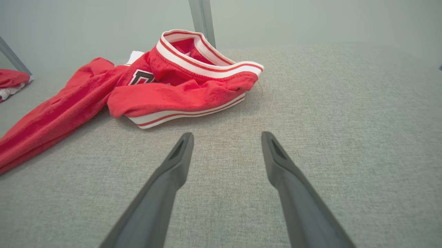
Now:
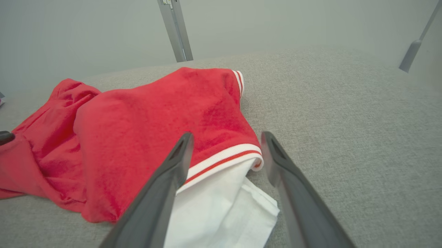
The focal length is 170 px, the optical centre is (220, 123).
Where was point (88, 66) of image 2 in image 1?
[112, 50]
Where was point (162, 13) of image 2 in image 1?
[189, 0]
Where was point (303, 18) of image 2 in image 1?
[337, 12]
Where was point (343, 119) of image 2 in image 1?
[390, 123]
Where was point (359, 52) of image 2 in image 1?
[403, 52]
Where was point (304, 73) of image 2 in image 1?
[342, 69]
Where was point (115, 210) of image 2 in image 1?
hidden
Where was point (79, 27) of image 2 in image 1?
[106, 10]
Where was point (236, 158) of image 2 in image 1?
hidden
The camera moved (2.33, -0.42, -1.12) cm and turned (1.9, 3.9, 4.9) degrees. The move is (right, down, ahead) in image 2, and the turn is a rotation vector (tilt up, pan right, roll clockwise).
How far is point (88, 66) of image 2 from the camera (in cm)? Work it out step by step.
Match in image 1: (112, 50)
Lens distortion: small
Without the rotation = (112, 50) rotated by (-1.9, -3.9, -4.9) degrees = (91, 64)
Disparity in x = 91 - 88 = 3 px, too small to triangulate
Depth ≈ 67.5 cm
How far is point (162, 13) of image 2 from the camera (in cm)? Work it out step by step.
Match in image 1: (189, 0)
Lens distortion: small
Without the rotation = (189, 0) rotated by (-1.9, -3.9, -4.9) degrees = (168, 10)
Disparity in x = 168 - 162 = 6 px, too small to triangulate
Depth ≈ 54.4 cm
